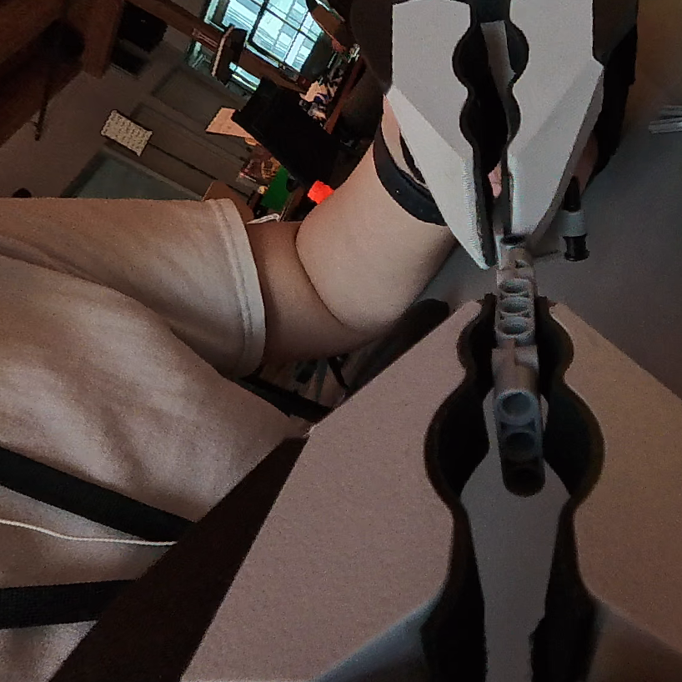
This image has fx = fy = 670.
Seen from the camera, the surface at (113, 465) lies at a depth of 0.369 m.
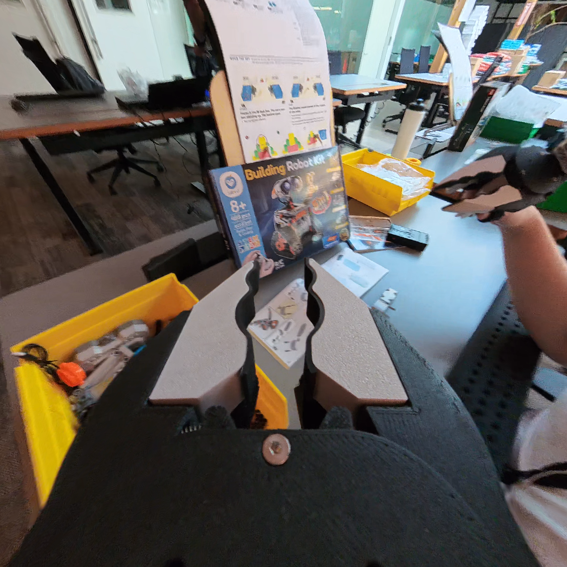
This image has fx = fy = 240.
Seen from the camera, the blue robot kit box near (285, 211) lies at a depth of 0.509 m.
